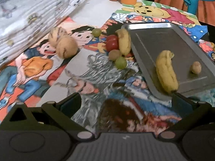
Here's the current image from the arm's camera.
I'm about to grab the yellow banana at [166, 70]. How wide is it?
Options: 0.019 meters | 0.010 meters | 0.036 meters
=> 0.036 meters
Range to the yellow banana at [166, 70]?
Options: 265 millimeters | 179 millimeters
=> 265 millimeters
